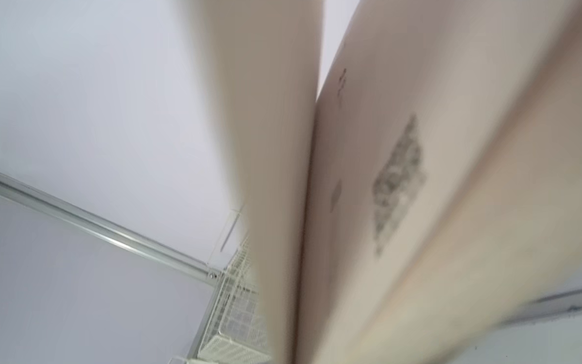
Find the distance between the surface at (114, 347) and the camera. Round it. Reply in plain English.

The estimated depth of the surface at (114, 347) from the camera is 0.68 m.

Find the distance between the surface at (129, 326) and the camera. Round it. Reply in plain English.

The estimated depth of the surface at (129, 326) from the camera is 0.70 m.

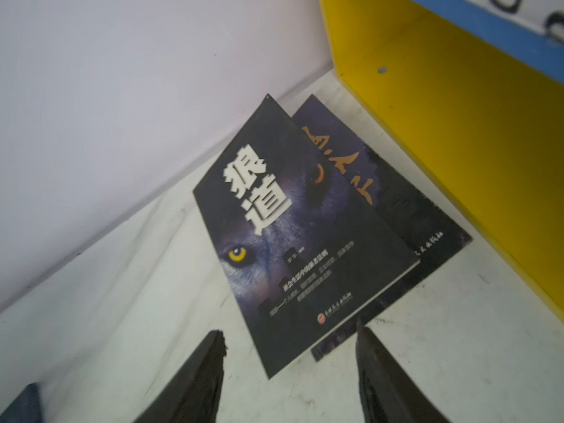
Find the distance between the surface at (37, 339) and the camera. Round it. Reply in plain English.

The estimated depth of the surface at (37, 339) from the camera is 0.36 m.

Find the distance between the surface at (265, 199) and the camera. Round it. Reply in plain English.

The estimated depth of the surface at (265, 199) from the camera is 0.24 m.

